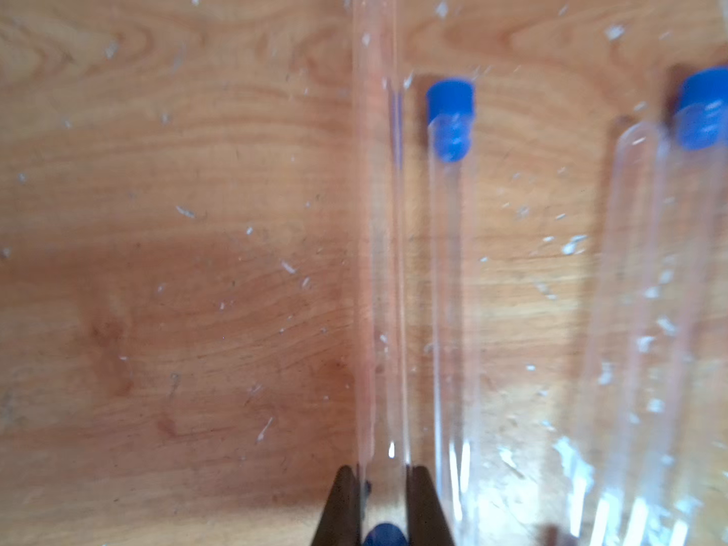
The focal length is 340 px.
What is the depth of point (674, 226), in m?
0.12
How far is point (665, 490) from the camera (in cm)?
12.2
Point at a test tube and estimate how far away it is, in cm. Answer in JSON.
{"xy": [452, 93], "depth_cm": 11.1}
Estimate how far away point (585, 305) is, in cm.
12.2
